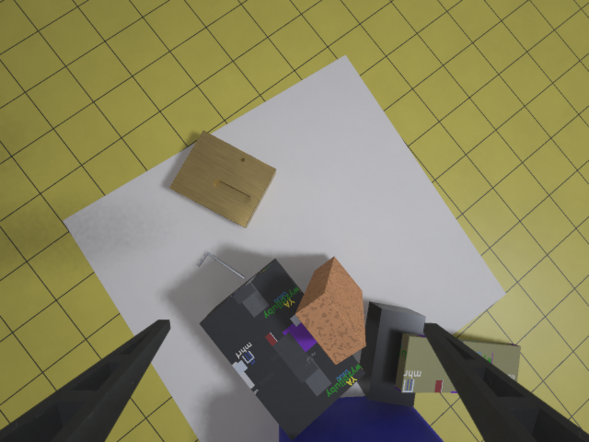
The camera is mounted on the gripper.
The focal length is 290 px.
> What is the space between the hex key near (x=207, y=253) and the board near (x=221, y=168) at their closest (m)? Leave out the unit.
0.042
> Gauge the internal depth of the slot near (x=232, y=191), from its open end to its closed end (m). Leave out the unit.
0.009
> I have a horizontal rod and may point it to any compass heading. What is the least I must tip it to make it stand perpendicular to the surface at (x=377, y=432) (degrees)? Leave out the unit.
0
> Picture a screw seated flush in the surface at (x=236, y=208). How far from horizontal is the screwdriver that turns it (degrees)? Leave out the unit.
90
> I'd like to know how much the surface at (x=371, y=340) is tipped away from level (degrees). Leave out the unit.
90
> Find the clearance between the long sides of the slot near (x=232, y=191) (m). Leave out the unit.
0.009
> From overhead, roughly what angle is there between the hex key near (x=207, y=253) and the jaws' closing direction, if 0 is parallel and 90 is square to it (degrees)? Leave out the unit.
34
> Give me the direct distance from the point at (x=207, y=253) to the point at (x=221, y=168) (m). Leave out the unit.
0.097
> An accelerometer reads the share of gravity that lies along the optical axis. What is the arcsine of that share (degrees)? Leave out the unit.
84
